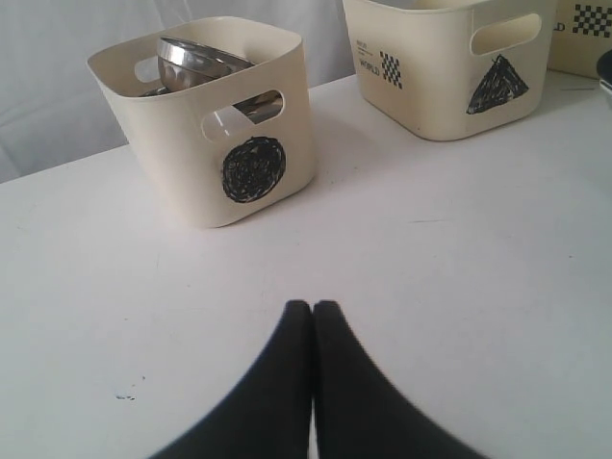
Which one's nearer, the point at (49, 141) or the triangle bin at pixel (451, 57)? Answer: the triangle bin at pixel (451, 57)
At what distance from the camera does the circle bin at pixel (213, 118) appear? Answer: approx. 422 millimeters
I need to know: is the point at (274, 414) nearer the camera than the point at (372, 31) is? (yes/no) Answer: yes
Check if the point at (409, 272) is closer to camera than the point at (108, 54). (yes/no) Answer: yes
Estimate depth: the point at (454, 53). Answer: approx. 447 millimeters
